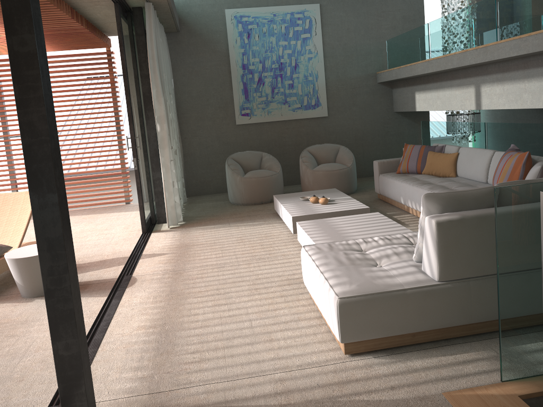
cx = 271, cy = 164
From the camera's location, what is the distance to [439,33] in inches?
268

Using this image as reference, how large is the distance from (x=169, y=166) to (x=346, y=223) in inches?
105

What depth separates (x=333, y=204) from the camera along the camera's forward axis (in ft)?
18.5

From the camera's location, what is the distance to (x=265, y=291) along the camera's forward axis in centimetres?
376

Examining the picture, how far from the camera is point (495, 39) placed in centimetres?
554

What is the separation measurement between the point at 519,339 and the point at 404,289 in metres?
0.60

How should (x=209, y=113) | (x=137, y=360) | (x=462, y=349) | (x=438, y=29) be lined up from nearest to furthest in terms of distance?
(x=462, y=349)
(x=137, y=360)
(x=438, y=29)
(x=209, y=113)

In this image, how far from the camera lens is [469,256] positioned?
2.67 metres

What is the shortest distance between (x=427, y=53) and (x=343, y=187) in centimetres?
244

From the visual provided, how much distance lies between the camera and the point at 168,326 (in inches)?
129

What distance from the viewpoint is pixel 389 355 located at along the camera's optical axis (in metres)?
2.65

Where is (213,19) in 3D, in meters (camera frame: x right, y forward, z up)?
(-1.03, 8.33, 2.58)

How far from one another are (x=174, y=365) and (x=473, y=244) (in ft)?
6.13

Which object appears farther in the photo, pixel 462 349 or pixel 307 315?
pixel 307 315

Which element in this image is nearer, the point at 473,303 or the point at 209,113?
the point at 473,303

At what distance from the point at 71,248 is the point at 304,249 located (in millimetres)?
1728

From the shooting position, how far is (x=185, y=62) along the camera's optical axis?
8.34 m

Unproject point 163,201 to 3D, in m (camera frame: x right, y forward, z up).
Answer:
(-1.51, 6.52, -0.51)

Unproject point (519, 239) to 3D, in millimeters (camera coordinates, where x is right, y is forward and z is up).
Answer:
(1192, 2253, -361)

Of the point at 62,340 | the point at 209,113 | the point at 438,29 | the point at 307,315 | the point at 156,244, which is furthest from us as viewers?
the point at 209,113

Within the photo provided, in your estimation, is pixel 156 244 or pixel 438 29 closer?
pixel 156 244

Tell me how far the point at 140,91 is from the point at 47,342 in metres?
4.09

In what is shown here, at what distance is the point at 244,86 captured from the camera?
849 centimetres
